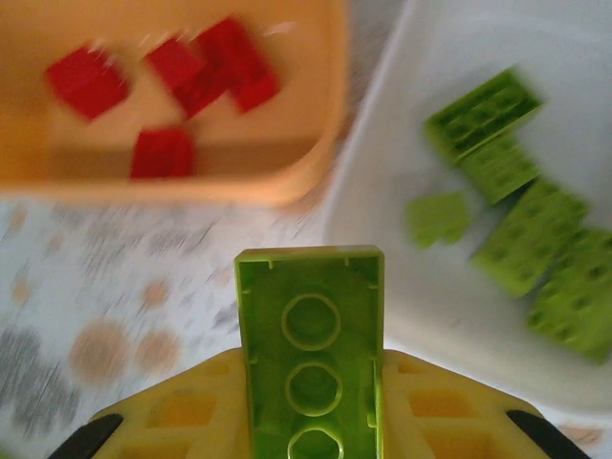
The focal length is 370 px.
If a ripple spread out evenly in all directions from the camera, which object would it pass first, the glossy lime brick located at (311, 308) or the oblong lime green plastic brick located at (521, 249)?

The glossy lime brick

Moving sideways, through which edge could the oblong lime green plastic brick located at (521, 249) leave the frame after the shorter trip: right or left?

Right

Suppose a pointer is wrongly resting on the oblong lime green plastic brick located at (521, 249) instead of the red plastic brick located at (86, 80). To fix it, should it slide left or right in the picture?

Left

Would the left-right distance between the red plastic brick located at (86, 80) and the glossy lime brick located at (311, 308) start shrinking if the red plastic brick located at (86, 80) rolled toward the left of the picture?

No

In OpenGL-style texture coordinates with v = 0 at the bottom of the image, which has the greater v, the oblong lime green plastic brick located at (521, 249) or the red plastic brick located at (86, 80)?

The red plastic brick

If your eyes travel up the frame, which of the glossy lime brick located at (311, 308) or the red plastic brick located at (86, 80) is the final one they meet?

The red plastic brick

